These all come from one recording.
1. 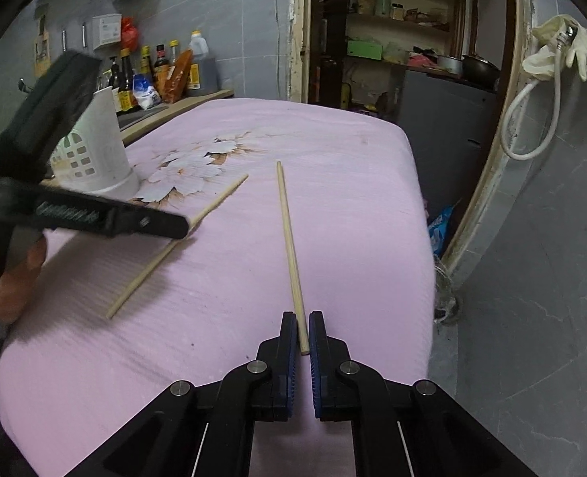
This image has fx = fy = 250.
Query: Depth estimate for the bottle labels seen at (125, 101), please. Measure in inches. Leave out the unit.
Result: 25.3
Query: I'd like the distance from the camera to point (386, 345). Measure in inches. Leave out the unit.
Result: 4.7
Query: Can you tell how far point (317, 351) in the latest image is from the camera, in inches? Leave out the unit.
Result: 3.5
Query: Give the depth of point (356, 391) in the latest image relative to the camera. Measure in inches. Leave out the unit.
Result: 2.6
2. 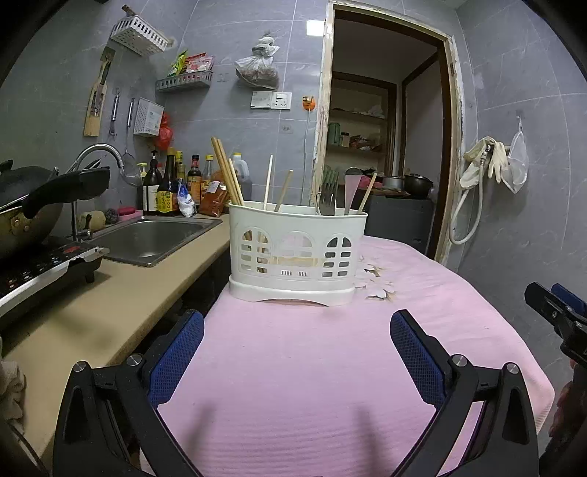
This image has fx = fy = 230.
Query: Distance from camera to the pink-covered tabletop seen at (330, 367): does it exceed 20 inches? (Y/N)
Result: N
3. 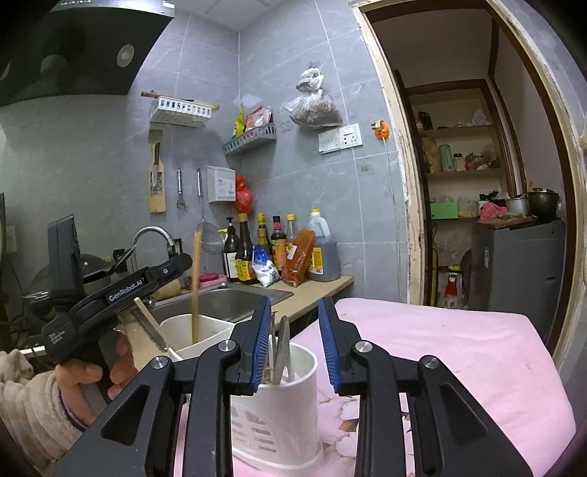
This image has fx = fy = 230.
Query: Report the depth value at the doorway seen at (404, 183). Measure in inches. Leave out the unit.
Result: 25.7
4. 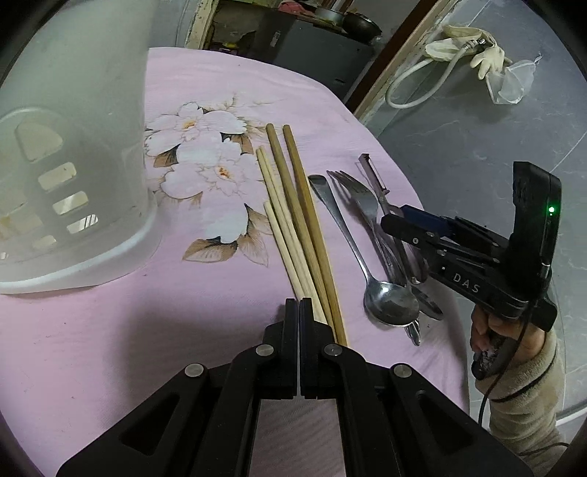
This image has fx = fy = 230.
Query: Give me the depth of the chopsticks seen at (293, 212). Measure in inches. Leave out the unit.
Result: 6.8
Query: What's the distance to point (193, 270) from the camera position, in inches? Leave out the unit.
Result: 4.7
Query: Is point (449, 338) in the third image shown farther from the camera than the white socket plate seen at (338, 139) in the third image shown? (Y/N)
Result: N
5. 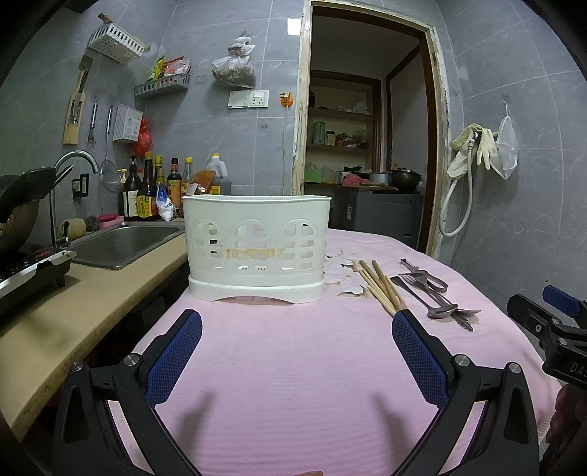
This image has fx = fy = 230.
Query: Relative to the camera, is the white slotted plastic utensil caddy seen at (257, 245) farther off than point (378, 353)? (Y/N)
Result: Y
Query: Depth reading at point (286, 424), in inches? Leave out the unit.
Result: 4.4
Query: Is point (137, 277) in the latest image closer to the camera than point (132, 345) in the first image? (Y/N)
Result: N
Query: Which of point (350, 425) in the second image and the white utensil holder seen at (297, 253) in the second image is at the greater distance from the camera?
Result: white utensil holder seen at (297, 253) in the second image
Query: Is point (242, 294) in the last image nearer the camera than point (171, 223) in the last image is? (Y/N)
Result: Y
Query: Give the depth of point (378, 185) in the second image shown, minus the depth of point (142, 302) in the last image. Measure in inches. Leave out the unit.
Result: 59.2
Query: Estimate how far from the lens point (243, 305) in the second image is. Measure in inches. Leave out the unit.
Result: 11.4
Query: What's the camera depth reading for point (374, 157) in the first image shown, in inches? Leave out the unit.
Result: 11.2
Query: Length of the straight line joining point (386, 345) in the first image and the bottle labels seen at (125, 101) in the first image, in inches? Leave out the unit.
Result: 40.0
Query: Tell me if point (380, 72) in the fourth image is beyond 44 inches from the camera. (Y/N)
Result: N
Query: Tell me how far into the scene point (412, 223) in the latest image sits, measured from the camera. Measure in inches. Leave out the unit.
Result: 53.4
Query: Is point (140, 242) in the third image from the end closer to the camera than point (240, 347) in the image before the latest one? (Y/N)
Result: N
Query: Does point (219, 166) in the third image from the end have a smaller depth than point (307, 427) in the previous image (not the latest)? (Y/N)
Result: N
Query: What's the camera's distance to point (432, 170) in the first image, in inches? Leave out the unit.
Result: 41.2
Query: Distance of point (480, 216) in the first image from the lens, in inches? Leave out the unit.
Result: 28.6
